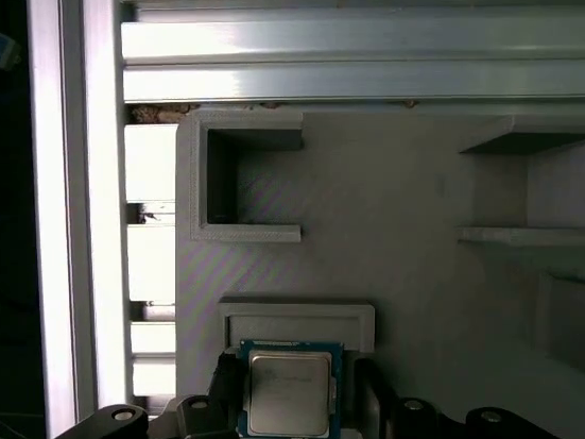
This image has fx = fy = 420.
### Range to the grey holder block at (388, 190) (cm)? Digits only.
16

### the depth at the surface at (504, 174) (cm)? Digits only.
16

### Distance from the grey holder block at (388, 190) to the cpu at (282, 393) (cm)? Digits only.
8

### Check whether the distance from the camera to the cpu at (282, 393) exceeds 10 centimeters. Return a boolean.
true

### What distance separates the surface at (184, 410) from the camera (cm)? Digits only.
10

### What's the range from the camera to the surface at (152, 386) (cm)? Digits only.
17

